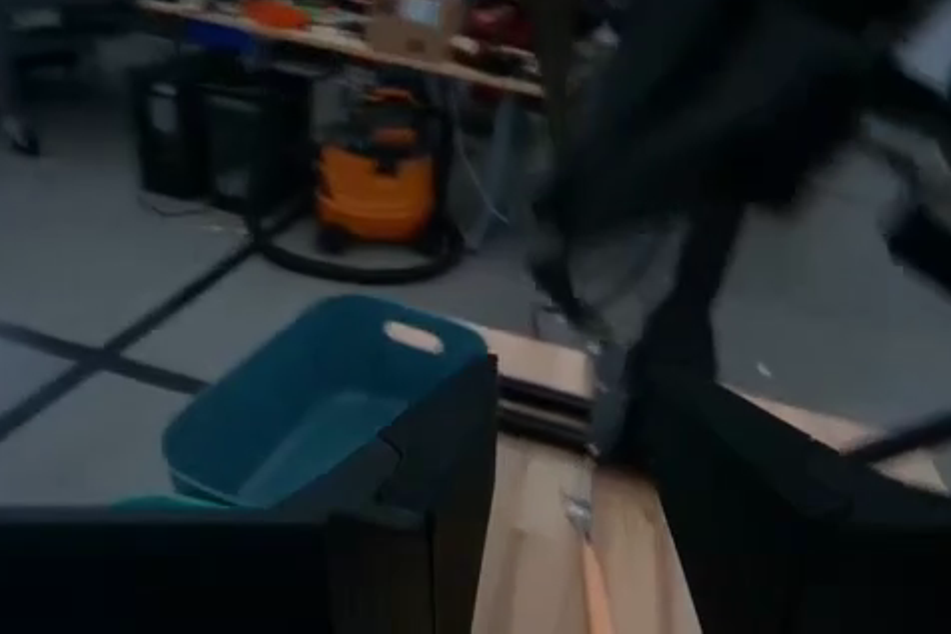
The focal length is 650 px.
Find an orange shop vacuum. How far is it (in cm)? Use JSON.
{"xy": [380, 187], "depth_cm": 260.5}
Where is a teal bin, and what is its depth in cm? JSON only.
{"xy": [272, 435], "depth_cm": 59.0}
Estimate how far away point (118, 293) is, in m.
2.171
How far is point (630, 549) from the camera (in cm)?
59.2
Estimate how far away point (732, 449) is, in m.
0.073
